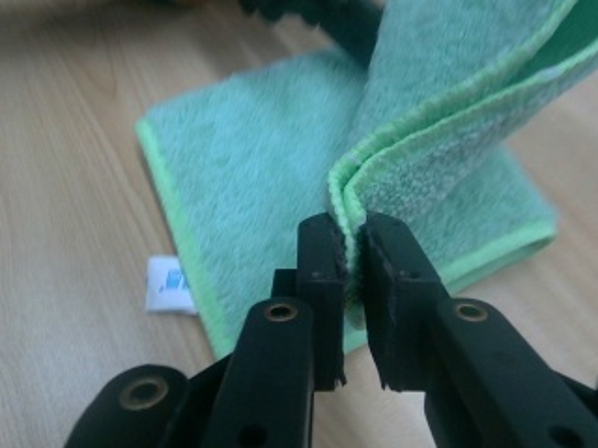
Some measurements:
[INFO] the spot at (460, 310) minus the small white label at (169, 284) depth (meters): -0.089
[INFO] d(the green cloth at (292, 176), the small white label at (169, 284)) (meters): 0.064
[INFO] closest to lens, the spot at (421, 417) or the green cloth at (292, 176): spot at (421, 417)
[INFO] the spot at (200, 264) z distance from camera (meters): 0.154
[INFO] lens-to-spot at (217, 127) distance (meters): 0.179
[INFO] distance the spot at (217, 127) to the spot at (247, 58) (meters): 0.052
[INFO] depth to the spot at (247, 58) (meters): 0.208
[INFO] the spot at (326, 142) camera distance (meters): 0.170
